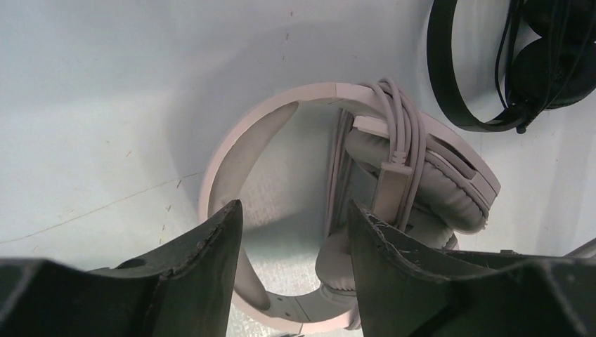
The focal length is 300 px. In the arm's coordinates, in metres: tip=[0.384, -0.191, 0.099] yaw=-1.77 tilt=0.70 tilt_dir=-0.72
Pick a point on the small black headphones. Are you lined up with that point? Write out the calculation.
Small black headphones: at (551, 70)
Where the gripper would land if it went straight down: (250, 161)
Gap right in the image ≈ 0.263 m
Gap up in the image ≈ 0.067 m
Image right, in the arm's axes = (cos(yaw), sin(yaw)) = (cos(-1.77), sin(-1.77)) = (-0.198, -0.980)
Image up, in the arm's axes = (-sin(yaw), cos(yaw)) = (0.980, -0.198)
Move = gap right × image right + gap up × image up = 0.263 × (-0.198, -0.980) + 0.067 × (0.980, -0.198) = (0.014, -0.271) m
Goal = tip + move = (0.384, -0.191) + (0.014, -0.271) = (0.398, -0.462) m
Distance to move = √(0.014² + (-0.271)²) = 0.271 m
Lined up (within 0.02 m)? 0.271 ≥ 0.02, so no
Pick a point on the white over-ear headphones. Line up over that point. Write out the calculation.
White over-ear headphones: at (437, 182)
Where the gripper would land if it went straight down: (250, 161)
Gap right in the image ≈ 0.090 m
Gap up in the image ≈ 0.001 m
Image right, in the arm's axes = (cos(yaw), sin(yaw)) = (cos(-1.77), sin(-1.77)) = (-0.198, -0.980)
Image up, in the arm's axes = (-sin(yaw), cos(yaw)) = (0.980, -0.198)
Move = gap right × image right + gap up × image up = 0.090 × (-0.198, -0.980) + 0.001 × (0.980, -0.198) = (-0.017, -0.088) m
Goal = tip + move = (0.384, -0.191) + (-0.017, -0.088) = (0.367, -0.279) m
Distance to move = √((-0.017)² + (-0.088)²) = 0.090 m
Already lined up (within 0.02 m)? 0.090 ≥ 0.02, so no
